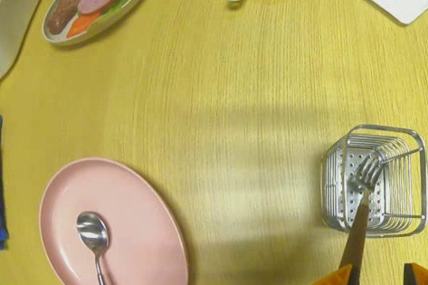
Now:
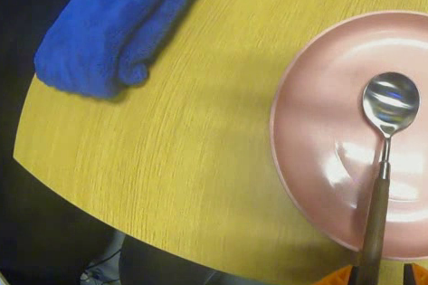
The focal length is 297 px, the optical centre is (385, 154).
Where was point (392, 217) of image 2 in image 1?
out of view
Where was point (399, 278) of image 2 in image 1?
out of view
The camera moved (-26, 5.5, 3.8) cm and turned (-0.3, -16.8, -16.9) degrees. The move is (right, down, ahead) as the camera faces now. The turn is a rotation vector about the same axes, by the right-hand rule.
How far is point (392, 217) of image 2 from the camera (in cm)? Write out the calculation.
Same point in image 1: out of view, so can't triangulate
Estimated depth ~ 21.9 cm
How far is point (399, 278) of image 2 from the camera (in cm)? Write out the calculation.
Same point in image 1: out of view, so can't triangulate
Estimated depth ~ 22.1 cm
